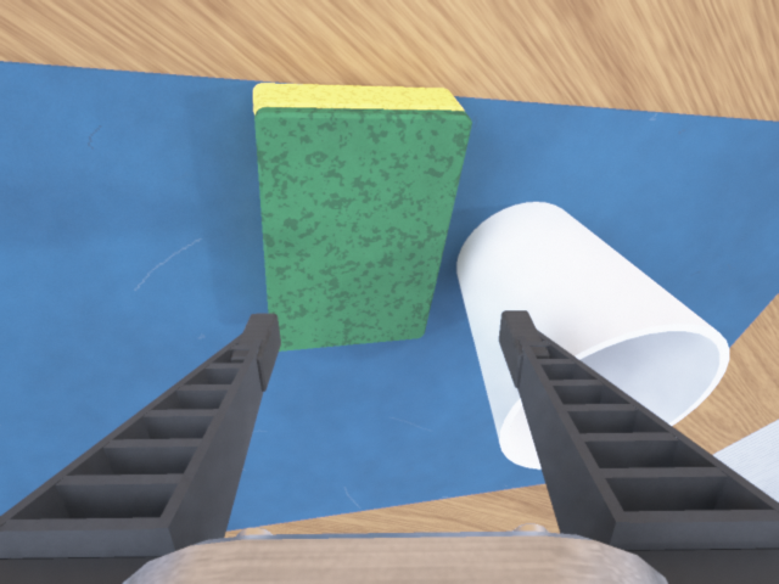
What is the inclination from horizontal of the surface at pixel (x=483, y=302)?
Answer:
around 82 deg
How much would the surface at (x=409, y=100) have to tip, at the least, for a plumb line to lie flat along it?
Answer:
around 2 deg
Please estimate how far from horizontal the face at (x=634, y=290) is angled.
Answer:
around 82 deg
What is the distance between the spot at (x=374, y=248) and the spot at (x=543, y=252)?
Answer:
around 2.4 in
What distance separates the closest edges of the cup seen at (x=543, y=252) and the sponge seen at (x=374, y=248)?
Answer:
around 0.6 in
